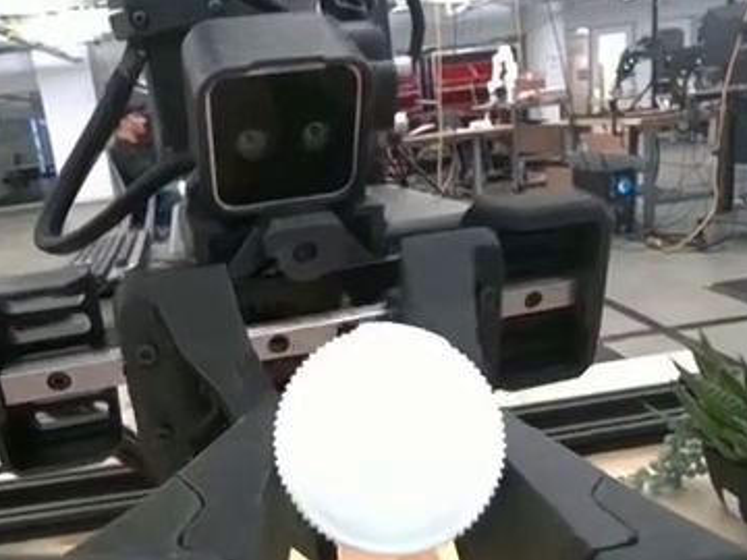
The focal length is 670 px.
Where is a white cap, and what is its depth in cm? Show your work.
Location: (386, 424)
Opposite edges: (389, 324), (389, 554)
Size in the image = 554 − 324 = 230 px
Physical size ≈ 2.7 cm
Depth = focal length × physical size ÷ size in the image = 670 × 2.7 ÷ 230 = 7.9 cm
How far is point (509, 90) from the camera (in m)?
4.692
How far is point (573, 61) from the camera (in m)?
4.679
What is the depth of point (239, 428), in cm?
9.0
